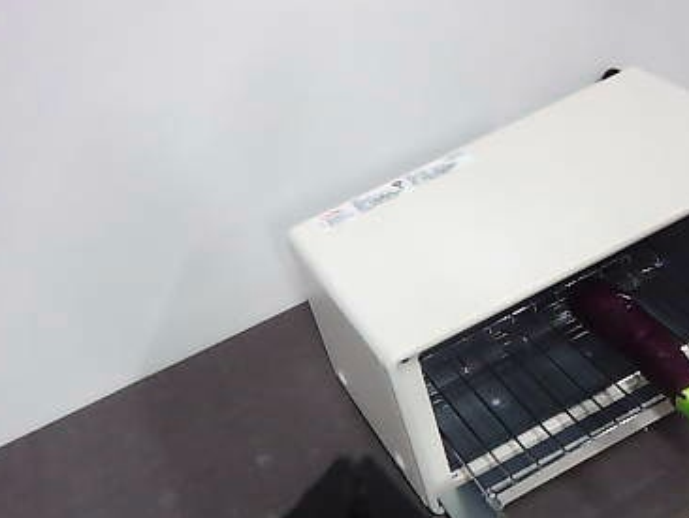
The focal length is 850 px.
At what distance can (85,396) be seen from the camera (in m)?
0.94

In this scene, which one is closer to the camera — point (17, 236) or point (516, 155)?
point (516, 155)

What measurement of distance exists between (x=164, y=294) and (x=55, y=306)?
11.1 cm

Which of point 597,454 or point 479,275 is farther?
point 597,454

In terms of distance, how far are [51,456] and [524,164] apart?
0.56 metres

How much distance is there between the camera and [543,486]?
696 millimetres

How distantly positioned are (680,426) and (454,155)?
29.9 centimetres

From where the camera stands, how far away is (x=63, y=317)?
88.8 cm

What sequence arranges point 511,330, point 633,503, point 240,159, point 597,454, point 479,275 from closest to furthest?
point 479,275, point 633,503, point 597,454, point 511,330, point 240,159

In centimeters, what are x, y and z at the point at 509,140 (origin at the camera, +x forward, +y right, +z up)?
(74.7, 14.3, 10.2)

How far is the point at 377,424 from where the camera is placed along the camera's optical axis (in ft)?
2.43

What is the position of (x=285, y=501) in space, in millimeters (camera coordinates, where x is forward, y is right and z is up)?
(759, -54, -219)

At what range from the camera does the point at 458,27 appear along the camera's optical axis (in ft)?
2.99

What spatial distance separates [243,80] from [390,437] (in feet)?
1.25

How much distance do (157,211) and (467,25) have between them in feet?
1.24

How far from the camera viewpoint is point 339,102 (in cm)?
89.9

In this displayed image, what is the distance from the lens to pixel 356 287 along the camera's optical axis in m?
0.64

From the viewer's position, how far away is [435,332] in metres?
0.58

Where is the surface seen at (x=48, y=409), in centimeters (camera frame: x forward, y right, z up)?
(92.9, -32.3, -16.5)

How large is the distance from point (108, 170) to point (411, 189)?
0.31 m

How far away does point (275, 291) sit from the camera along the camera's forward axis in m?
0.97

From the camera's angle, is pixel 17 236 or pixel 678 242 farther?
pixel 17 236

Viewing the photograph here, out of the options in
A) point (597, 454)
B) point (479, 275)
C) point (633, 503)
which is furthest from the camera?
point (597, 454)
